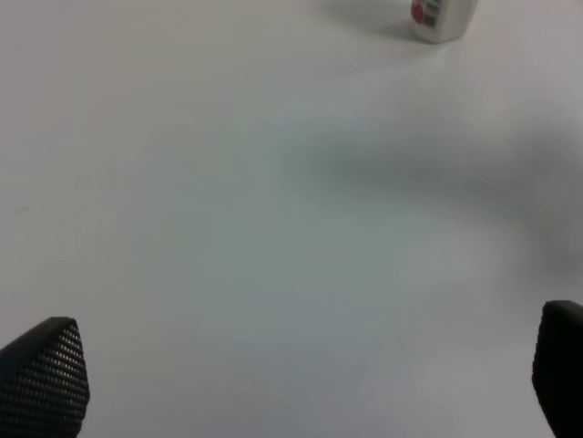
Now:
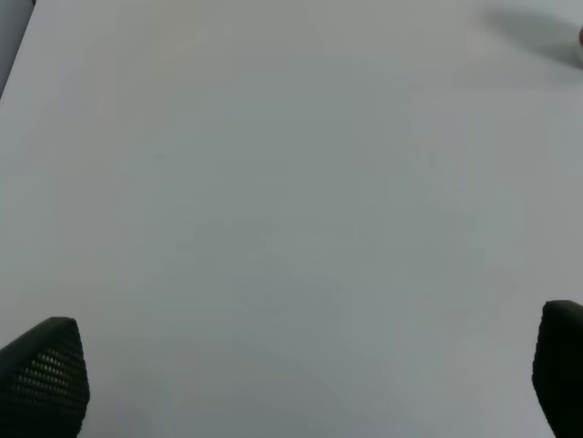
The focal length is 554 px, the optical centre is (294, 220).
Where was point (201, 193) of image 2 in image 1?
[79, 237]
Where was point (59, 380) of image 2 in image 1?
on the gripper
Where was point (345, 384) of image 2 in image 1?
[266, 390]
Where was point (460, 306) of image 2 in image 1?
[358, 285]
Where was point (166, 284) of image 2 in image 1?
hidden
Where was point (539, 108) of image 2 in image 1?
[391, 85]
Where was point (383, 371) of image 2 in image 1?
[301, 367]
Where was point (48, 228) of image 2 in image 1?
out of view
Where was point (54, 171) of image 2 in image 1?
out of view
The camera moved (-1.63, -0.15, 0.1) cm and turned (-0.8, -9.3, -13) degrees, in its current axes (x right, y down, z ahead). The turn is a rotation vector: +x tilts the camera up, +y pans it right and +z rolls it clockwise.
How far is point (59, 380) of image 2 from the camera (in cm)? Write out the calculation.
Match in image 1: it moves with the camera, so can't triangulate
Depth ≈ 10.8 cm
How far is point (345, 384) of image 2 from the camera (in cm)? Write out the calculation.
Match in image 1: (266, 390)
Lens distortion: small
With the camera's turn undone = (266, 390) rotated by (0.8, 9.3, 13) degrees = (319, 381)
Shift in x = 319 − 345 = -26 px
Pixels from centre = 319 − 294 = 25 px
Depth = (focal length × move right − pixels from centre × move ahead) / shift = (554 × (-1.63) − 25 × 0.1) / (-26) = (-903.02 − 2.5) / (-26) = -905.52 / (-26) = 34.8 cm
